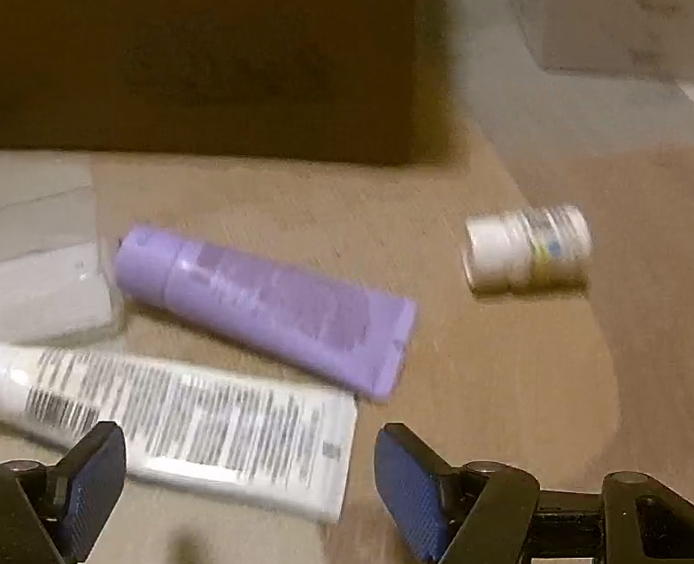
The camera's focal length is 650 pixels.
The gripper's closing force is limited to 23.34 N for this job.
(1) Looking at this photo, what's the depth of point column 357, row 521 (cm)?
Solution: approximately 19.9 centimeters
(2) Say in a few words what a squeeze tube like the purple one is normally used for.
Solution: Holding and dispensing cream or lotion.
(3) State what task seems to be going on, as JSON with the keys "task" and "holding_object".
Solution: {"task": "approaching items on a surface, probably to pick one up", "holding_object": false}
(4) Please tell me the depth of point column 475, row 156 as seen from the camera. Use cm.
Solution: approximately 31.1 centimeters
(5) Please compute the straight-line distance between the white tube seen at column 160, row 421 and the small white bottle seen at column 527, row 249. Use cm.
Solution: approximately 14.4 centimeters
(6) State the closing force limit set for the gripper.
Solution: The closing force limit is 23.34 N.
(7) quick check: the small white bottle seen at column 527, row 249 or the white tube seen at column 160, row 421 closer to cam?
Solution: the white tube
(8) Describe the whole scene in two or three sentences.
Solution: A purple squeeze tube, a larger white tube with printed text and a barcode, and a small white bottle lie on a tan and brown surface. A dark brown box-like object is at the top, and a clear plastic item sits at the left edge. Two black gripper fingers with blue pads reach in from the bottom.
